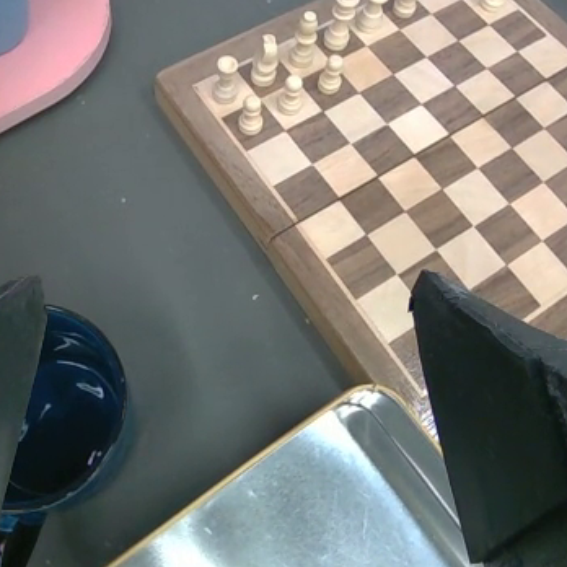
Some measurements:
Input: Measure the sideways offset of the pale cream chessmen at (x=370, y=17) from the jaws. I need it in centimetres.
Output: Approximately 10.1 cm to the right.
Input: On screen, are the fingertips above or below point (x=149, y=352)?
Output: In the shot, the fingertips are above point (x=149, y=352).
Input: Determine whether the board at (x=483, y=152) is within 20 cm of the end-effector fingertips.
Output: No.
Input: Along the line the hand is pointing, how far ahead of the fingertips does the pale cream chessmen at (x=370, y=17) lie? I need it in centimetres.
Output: It's 31.3 cm.
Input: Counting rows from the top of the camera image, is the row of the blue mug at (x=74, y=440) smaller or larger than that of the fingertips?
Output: The row number is larger for the blue mug at (x=74, y=440).
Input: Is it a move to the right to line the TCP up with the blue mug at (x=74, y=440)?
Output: No.
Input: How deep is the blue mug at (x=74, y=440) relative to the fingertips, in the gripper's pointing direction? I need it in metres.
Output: 0.044 m more.
